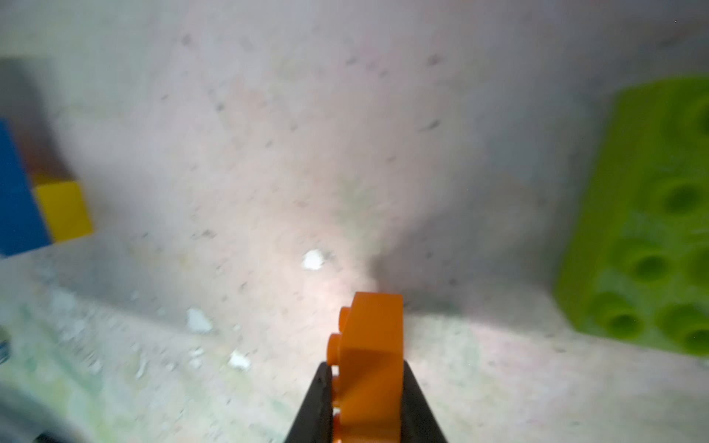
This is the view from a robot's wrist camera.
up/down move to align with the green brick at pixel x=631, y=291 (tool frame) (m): 0.05 up
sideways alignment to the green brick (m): 0.07 to the right
